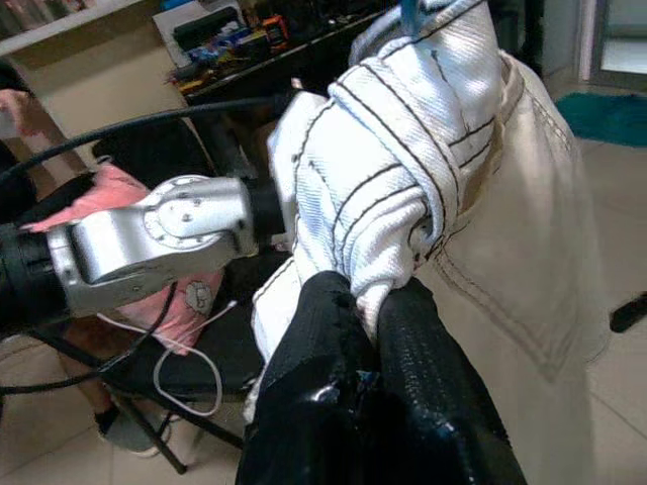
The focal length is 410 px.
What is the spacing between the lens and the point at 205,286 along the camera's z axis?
0.883 m

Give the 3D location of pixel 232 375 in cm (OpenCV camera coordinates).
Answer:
(-17.3, 26.0, 76.0)

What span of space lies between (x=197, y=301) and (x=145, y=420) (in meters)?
0.331

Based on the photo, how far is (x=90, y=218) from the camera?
0.830 feet

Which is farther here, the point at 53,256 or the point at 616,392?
the point at 616,392

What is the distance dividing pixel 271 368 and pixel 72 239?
9.26 inches

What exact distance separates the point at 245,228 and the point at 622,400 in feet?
3.154

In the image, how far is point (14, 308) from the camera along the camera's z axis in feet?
0.765

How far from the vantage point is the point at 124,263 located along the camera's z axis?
245 mm

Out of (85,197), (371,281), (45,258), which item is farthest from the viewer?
(85,197)

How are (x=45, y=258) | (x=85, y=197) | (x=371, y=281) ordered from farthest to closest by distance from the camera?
1. (x=85, y=197)
2. (x=45, y=258)
3. (x=371, y=281)

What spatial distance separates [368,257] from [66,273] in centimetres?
23.0

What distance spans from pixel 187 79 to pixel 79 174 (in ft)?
1.552

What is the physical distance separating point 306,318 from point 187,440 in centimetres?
116.6

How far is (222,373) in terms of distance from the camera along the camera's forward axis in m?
0.767

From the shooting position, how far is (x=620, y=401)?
0.852 metres

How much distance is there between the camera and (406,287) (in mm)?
80

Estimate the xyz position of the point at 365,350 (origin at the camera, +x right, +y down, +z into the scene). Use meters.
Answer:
(0.007, 0.019, 0.067)

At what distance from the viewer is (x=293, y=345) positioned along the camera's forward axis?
67 millimetres

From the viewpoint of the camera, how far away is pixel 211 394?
0.751 metres

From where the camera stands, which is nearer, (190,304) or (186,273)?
(186,273)

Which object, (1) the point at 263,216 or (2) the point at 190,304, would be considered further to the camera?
(2) the point at 190,304

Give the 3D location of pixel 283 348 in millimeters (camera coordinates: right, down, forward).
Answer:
(-7, 19, 68)
